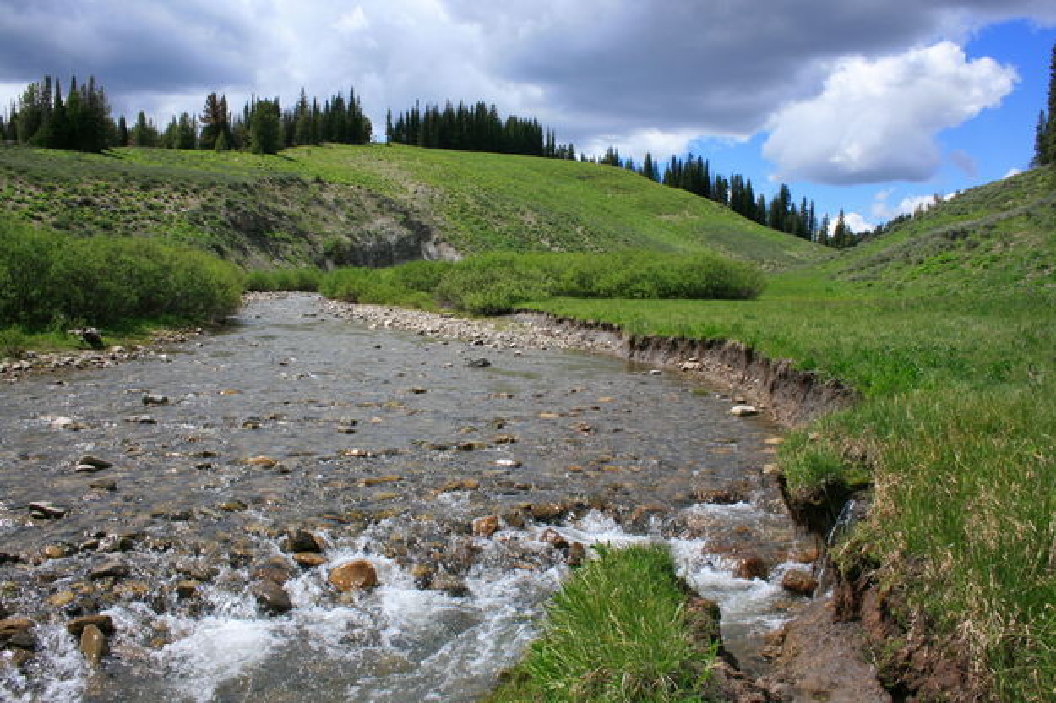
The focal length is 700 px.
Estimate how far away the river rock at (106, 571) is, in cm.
625.6
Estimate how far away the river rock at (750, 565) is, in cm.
675.0
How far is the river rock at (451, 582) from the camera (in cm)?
655.1
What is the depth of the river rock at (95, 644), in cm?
519.5
